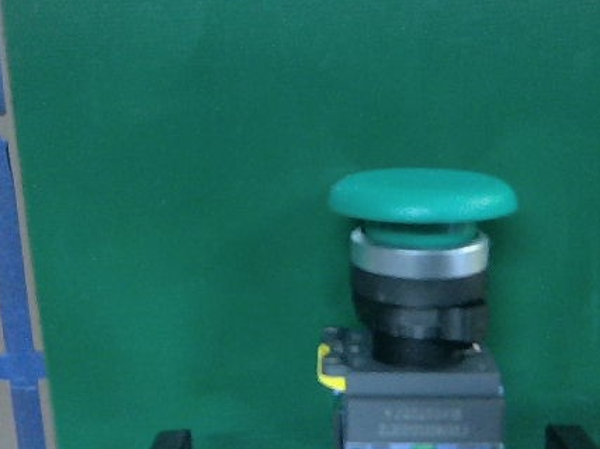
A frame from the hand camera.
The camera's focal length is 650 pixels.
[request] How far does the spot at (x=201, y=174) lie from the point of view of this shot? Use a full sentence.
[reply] Seen from the camera, the spot at (x=201, y=174) lies at a depth of 150 millimetres.
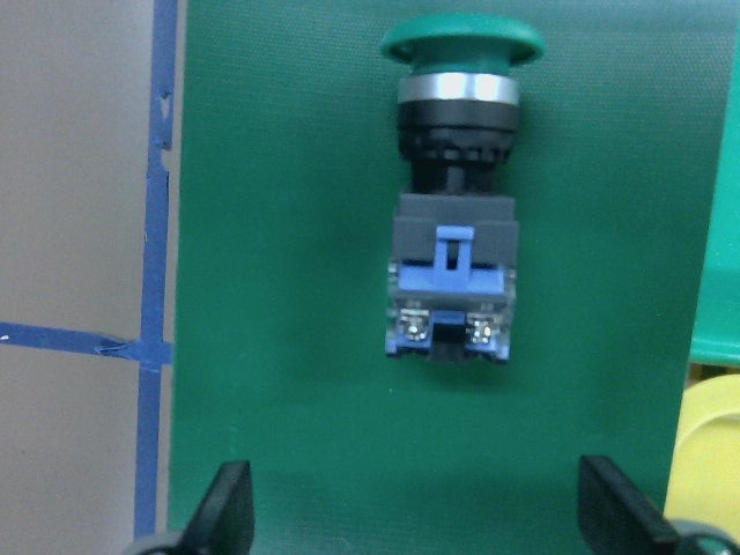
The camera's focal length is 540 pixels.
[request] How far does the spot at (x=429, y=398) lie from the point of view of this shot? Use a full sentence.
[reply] Seen from the camera, the spot at (x=429, y=398) lies at a depth of 158 millimetres.
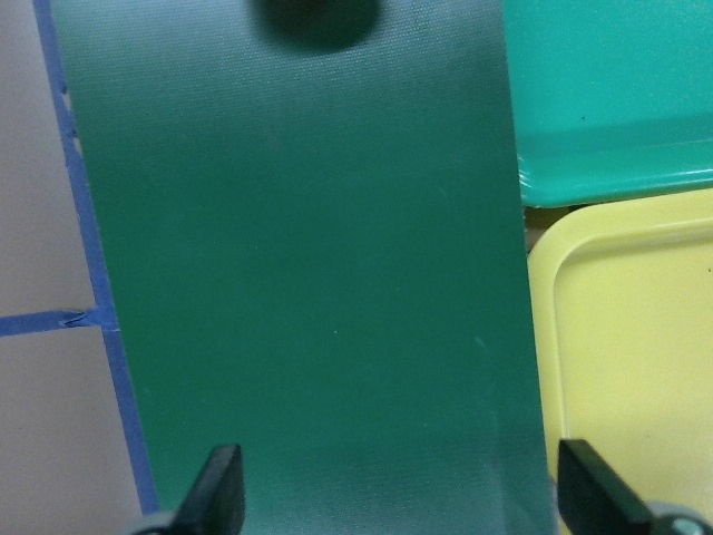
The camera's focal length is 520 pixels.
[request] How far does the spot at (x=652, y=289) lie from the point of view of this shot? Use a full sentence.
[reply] Seen from the camera, the spot at (x=652, y=289) lies at a depth of 254 millimetres.
